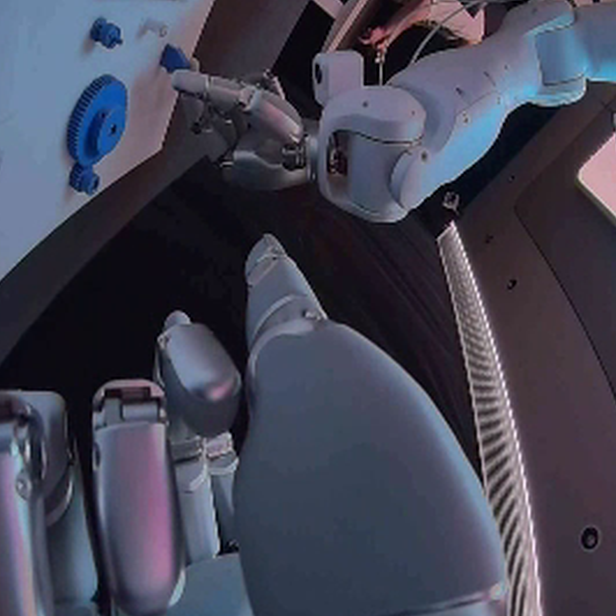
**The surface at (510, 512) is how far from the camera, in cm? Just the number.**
105.7

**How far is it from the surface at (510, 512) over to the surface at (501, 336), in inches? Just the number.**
37.7

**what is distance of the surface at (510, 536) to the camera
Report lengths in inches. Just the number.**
38.9

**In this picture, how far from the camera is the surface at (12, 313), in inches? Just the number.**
8.0

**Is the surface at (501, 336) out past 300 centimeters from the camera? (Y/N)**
N

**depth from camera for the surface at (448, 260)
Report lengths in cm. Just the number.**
272.5

